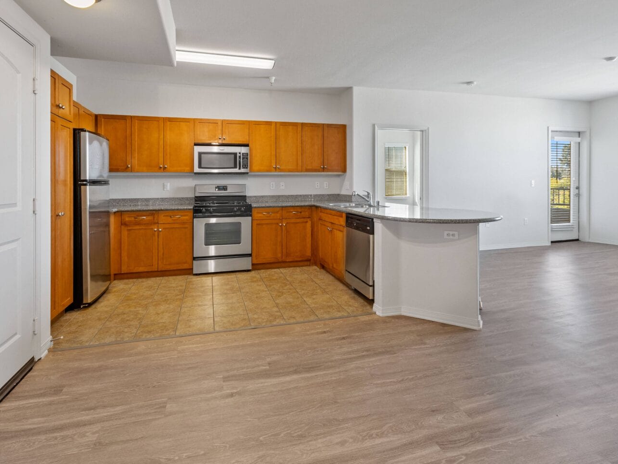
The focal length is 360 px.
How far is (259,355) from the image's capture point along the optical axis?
2.46 meters

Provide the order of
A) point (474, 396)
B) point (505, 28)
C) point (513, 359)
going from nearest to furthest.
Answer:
point (474, 396)
point (513, 359)
point (505, 28)

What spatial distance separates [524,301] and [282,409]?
9.23ft

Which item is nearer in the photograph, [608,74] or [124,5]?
[124,5]

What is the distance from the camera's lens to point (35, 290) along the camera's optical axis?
2.34 m

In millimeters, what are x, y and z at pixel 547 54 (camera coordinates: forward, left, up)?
(4217, -2719, 2024)

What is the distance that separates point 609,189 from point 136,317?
26.0ft

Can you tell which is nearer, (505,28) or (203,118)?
(505,28)

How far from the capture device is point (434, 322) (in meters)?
3.08

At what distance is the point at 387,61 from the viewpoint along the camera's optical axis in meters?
4.28

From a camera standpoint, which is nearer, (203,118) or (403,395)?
(403,395)

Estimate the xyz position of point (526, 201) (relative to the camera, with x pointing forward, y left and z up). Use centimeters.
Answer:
(653, -385, 53)

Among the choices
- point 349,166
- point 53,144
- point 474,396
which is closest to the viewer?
point 474,396

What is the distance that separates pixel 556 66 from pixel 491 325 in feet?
12.1

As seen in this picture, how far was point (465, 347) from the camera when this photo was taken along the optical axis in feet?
8.45

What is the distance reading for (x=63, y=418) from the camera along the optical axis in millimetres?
1743

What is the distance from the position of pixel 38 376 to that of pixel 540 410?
279 cm

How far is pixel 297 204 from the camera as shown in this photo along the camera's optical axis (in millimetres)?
5279

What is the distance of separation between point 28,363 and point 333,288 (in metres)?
2.80

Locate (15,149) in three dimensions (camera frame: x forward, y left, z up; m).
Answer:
(2.07, 1.70, 0.48)

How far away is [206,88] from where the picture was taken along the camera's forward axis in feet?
17.1

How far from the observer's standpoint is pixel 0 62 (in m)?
1.91

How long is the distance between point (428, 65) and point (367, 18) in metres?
1.62
